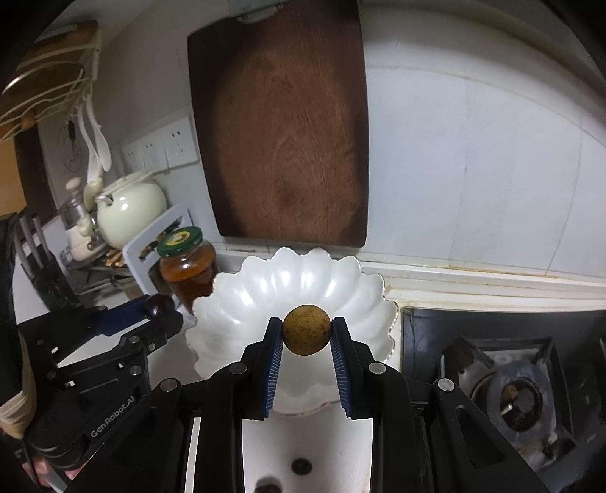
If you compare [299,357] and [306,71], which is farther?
[299,357]

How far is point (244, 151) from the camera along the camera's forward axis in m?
0.313

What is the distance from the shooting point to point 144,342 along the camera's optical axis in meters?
0.108

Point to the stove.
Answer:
[519, 394]

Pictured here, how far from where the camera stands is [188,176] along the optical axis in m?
0.398

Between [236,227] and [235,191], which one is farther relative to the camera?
[236,227]

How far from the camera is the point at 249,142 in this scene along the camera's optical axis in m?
0.302

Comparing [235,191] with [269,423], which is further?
[235,191]

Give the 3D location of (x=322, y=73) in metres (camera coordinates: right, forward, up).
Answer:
(0.021, 0.220, 0.230)

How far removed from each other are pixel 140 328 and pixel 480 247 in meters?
0.453

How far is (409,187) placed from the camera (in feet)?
1.005

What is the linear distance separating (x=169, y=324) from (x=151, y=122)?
0.441m

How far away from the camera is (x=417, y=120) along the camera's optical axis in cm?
24.5

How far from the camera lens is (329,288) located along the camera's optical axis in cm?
39.1

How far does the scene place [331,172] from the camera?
0.973ft

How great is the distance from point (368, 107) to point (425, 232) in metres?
0.209

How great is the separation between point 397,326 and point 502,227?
24.6cm

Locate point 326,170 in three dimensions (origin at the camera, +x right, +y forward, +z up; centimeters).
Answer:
(2.7, 29.7, 12.2)
